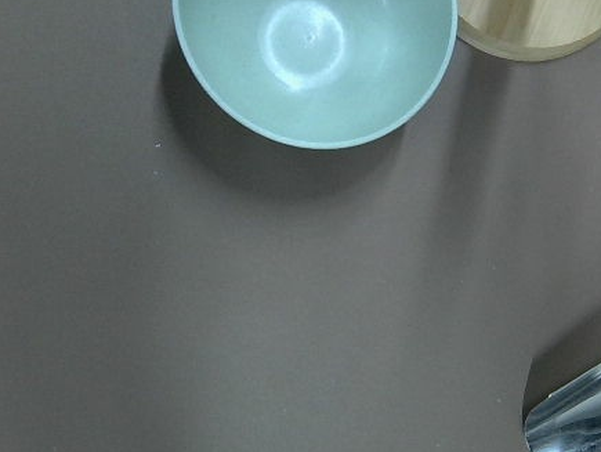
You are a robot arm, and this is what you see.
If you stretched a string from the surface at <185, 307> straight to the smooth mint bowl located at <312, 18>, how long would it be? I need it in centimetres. 17.2 centimetres
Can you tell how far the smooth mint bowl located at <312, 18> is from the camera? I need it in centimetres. 35.3 centimetres
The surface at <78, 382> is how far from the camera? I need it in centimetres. 34.3 centimetres
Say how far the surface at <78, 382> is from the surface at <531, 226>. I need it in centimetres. 26.6 centimetres
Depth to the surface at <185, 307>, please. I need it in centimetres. 34.9 centimetres
